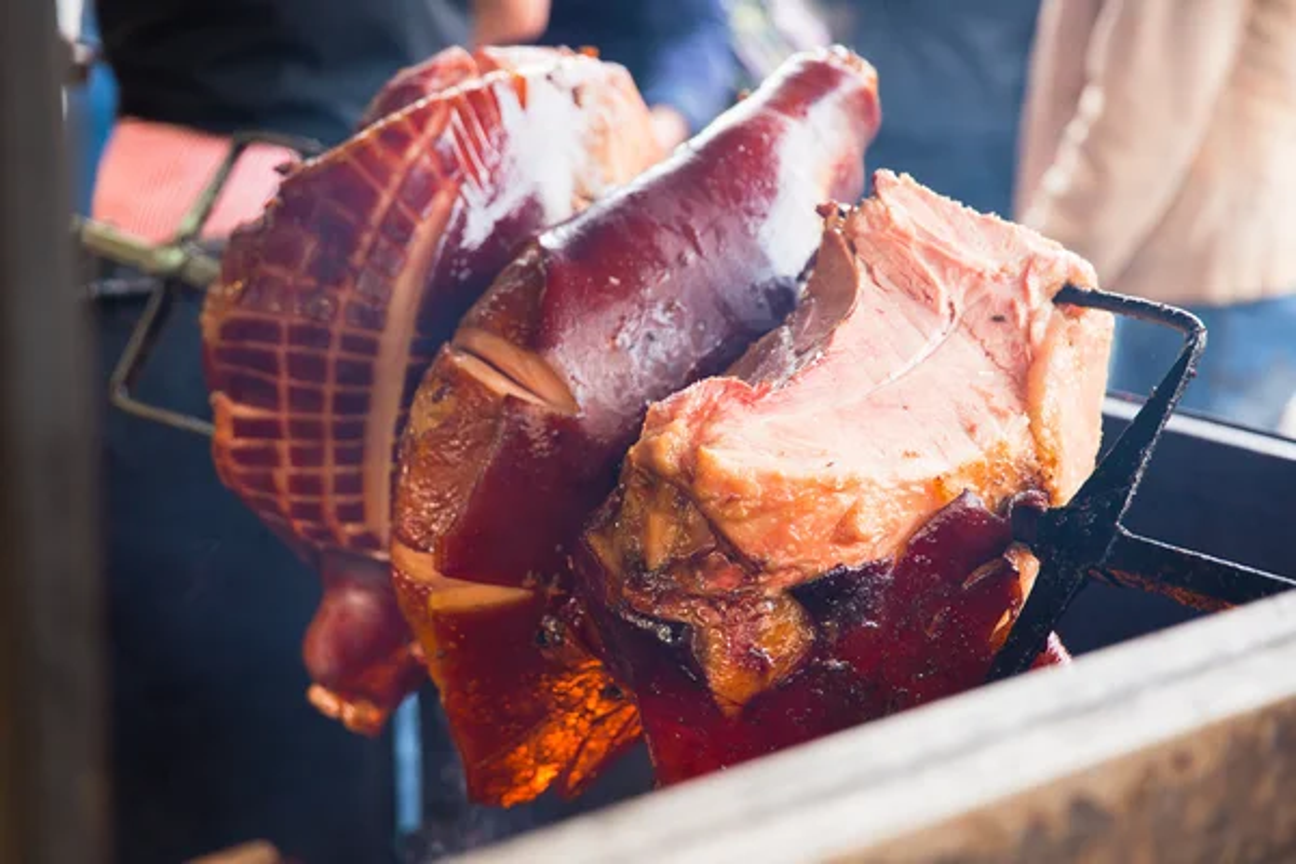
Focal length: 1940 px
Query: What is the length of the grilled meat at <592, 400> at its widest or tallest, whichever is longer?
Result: 416 mm.
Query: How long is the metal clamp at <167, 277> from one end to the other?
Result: 199 mm.
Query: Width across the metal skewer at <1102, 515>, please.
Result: 175 mm.
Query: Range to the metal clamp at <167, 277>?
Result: 1301 mm.
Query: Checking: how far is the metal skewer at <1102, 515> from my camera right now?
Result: 864 mm.
